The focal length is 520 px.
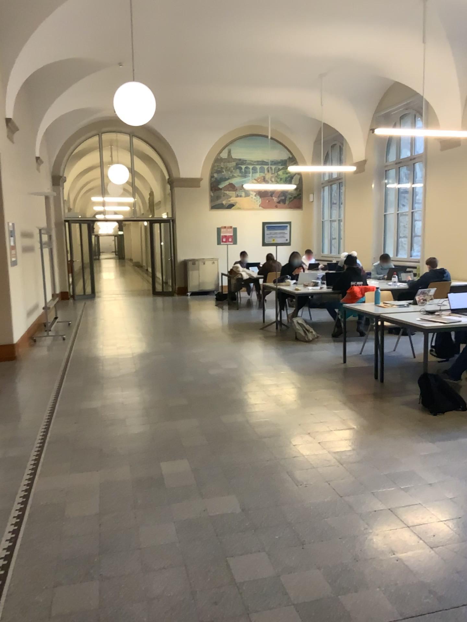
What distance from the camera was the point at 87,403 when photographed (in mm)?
4816

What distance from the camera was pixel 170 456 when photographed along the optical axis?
3.68 m

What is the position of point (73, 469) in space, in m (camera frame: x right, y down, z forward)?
(-1.08, 1.11, 3.51)

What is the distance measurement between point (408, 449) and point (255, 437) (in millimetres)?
1125

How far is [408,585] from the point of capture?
7.54 ft

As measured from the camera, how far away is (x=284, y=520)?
282 cm

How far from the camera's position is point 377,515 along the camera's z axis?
2.86m

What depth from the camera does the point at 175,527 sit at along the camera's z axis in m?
2.78

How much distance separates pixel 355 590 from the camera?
2.27 metres

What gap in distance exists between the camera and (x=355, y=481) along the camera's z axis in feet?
10.7

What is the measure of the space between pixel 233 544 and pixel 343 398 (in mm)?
2522

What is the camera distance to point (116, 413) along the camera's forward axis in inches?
180

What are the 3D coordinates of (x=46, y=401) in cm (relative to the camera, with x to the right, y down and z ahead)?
(-175, 91, 487)

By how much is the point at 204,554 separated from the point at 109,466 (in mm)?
1225

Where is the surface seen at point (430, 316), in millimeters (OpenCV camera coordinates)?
(1842, 109, 4828)

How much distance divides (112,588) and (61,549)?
0.44 m
